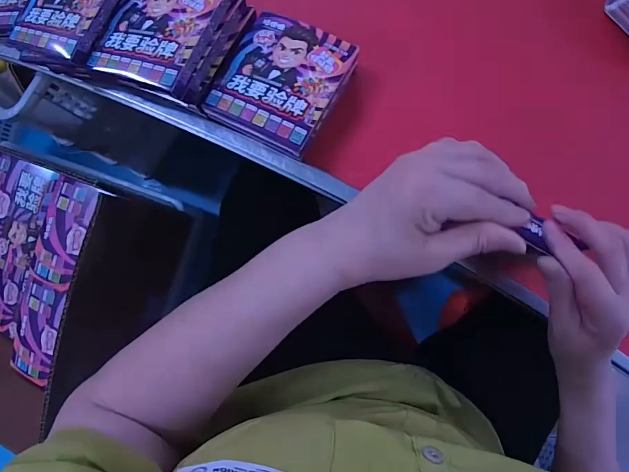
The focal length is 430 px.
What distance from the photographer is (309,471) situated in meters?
0.172

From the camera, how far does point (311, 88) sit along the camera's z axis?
307 millimetres

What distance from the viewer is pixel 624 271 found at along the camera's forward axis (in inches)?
8.65

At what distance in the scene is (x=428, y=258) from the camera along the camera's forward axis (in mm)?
232

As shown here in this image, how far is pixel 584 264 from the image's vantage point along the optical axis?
8.86 inches

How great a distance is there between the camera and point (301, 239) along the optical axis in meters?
0.269

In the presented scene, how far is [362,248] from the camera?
9.44 inches
